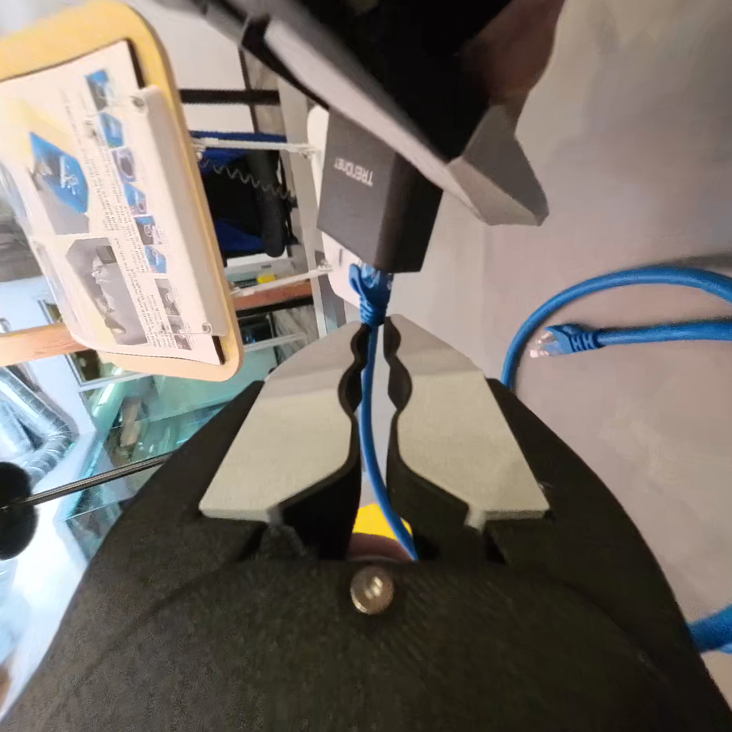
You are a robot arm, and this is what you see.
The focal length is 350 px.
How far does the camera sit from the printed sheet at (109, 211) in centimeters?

The printed sheet at (109, 211) sits 35.2cm from the camera.

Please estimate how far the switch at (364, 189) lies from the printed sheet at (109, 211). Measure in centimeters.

The straight-line distance between the switch at (364, 189) and the printed sheet at (109, 211) is 37.0cm.

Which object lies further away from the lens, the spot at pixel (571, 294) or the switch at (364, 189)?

Given the spot at pixel (571, 294) and the switch at (364, 189), the farther one from the lens is the spot at pixel (571, 294).

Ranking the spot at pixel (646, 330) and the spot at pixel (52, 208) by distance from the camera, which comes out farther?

Of the spot at pixel (646, 330) and the spot at pixel (52, 208), the more distant from the viewpoint is the spot at pixel (52, 208).

